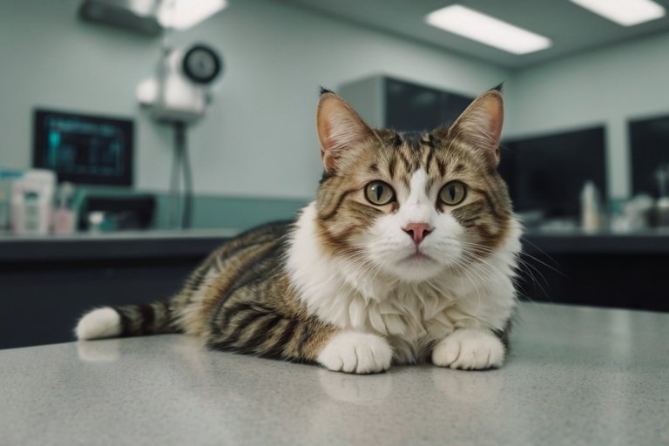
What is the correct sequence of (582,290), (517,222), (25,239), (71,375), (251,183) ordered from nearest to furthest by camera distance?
(71,375), (517,222), (25,239), (582,290), (251,183)

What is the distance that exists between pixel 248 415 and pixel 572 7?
13.3ft

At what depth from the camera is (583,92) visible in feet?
16.1

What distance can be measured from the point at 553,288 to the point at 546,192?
227 cm

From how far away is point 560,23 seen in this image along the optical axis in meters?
3.98

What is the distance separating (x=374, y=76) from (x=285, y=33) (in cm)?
73

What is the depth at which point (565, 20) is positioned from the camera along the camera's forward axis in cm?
393

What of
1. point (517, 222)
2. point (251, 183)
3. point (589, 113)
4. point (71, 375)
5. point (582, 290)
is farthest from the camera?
point (589, 113)

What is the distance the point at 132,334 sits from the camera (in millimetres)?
1020

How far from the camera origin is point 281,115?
3.72 meters

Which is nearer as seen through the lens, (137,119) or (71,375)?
(71,375)

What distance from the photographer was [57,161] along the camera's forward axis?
2725 millimetres

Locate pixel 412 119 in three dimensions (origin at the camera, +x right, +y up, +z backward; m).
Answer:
(0.61, 0.81, -3.96)

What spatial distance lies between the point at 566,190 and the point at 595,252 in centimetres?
234

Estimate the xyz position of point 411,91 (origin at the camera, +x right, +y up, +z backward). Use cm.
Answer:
(60, 101, -390)

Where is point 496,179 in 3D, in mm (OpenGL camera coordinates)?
(268, 71, -837)

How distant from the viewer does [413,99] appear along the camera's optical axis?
155 inches

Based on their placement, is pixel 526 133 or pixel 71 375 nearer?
pixel 71 375

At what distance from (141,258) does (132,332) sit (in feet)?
3.44

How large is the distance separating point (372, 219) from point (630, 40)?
4.89 meters

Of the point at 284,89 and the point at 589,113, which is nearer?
the point at 284,89

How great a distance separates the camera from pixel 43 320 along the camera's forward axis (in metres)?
1.78

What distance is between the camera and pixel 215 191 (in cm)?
338
